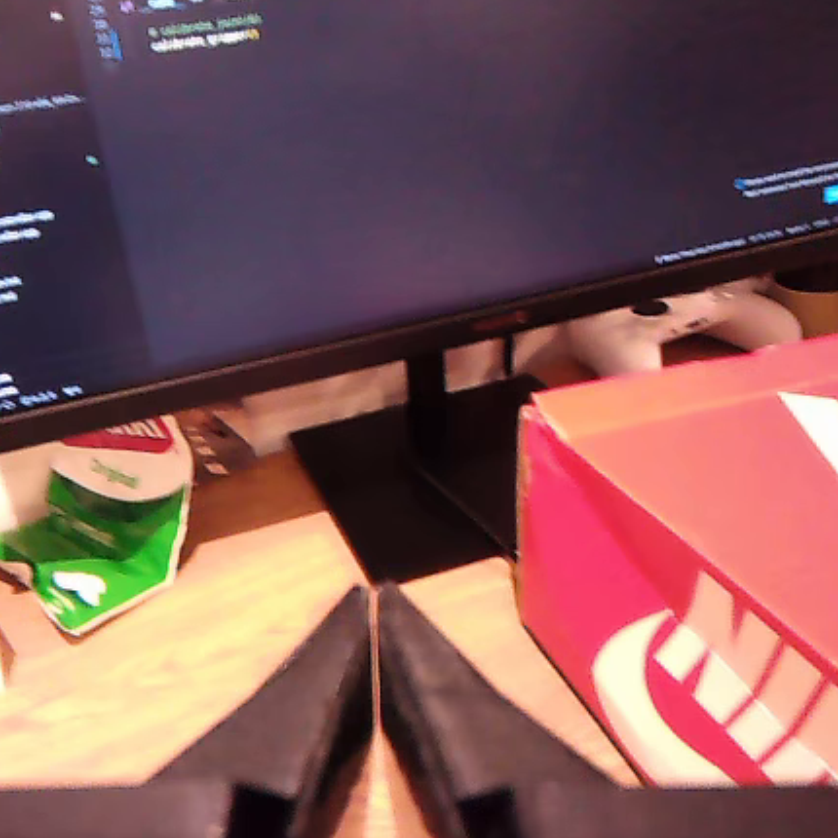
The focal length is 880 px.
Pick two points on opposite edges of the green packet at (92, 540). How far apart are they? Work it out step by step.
Physical size: about 11.3 cm
Edge pixels: (39, 600), (184, 437)
Apparent size = sqrt((184 - 39)^2 + (600 - 437)^2) = 218 px
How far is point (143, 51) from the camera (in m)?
0.365
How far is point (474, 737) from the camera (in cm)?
8.6
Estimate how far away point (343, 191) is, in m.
0.409
